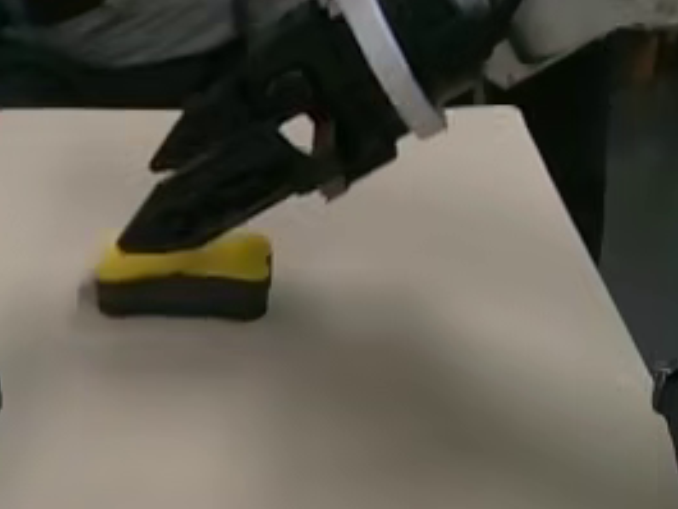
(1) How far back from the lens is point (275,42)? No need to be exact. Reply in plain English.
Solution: It's about 13 inches away.
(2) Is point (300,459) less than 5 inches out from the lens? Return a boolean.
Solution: False
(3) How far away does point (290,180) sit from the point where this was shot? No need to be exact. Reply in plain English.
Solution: Depth: 14 inches.
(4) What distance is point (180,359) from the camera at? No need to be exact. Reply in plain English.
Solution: Approximately 13 inches.
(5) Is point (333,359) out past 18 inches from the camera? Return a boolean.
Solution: False
